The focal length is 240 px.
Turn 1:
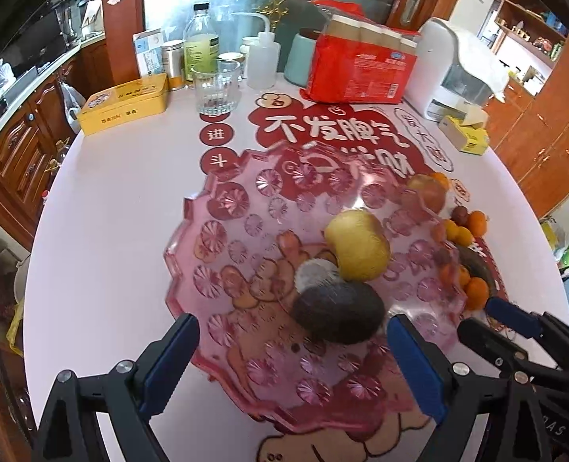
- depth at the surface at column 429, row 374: 0.062 m
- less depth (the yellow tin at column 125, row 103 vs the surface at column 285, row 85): The yellow tin at column 125, row 103
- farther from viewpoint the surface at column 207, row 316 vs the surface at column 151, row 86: The surface at column 151, row 86
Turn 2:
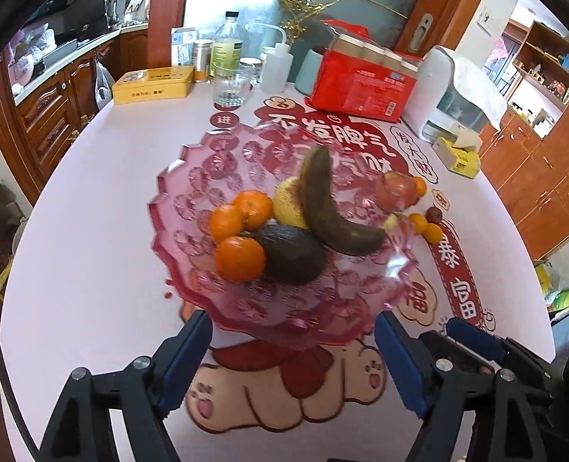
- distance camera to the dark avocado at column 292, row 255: 0.217 m
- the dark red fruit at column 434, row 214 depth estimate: 0.364 m
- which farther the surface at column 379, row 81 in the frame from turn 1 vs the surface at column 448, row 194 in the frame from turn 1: The surface at column 379, row 81 in the frame from turn 1
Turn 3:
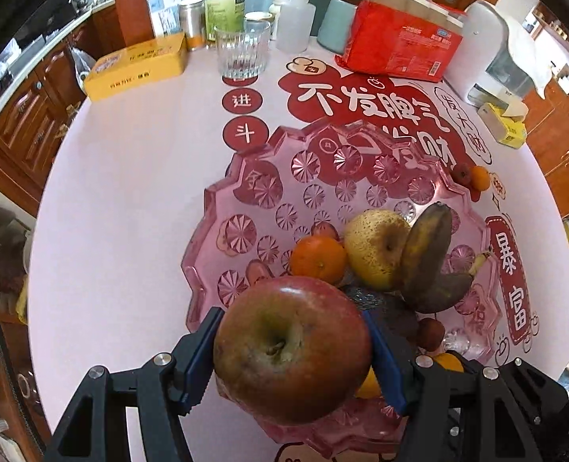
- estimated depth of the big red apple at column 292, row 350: 0.073 m
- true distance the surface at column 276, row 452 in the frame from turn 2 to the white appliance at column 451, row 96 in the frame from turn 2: 0.783 m
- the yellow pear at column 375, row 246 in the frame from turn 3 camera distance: 0.175 m
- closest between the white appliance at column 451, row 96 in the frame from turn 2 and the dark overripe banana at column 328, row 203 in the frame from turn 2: The dark overripe banana
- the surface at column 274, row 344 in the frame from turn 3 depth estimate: 0.078 m
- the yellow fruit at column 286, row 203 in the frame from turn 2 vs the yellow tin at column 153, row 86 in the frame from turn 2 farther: The yellow tin
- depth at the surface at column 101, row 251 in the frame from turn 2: 0.226 m
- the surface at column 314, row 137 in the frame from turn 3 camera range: 0.203 m
